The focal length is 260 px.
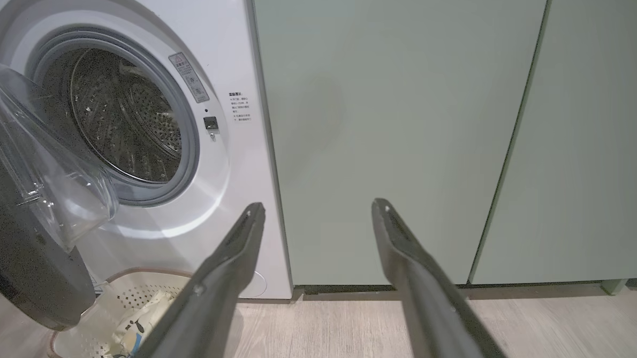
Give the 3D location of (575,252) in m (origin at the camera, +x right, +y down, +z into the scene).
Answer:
(0.564, 0.163, 0.554)

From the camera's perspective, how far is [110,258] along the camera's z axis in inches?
24.36

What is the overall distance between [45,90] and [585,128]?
0.962 metres

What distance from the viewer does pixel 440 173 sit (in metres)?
0.475

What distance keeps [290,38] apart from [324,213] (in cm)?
31.5

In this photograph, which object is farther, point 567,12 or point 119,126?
point 119,126

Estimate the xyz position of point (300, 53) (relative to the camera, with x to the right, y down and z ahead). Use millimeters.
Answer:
(-28, -187, 386)

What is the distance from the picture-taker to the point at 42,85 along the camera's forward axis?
17.47 inches

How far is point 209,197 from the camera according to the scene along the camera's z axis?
0.535 meters

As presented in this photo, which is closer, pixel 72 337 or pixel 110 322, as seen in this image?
pixel 72 337

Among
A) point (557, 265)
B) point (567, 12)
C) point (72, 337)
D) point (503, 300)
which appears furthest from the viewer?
point (503, 300)

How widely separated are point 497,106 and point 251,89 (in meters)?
0.396

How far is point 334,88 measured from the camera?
0.408m

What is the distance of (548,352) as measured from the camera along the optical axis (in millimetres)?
534

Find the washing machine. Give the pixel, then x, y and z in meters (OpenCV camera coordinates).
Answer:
(229, 159), at (-0.162, -0.035, 0.476)

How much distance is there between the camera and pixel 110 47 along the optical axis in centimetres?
40.1

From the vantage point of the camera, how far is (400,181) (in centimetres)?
48.5

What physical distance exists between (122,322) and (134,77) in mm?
540
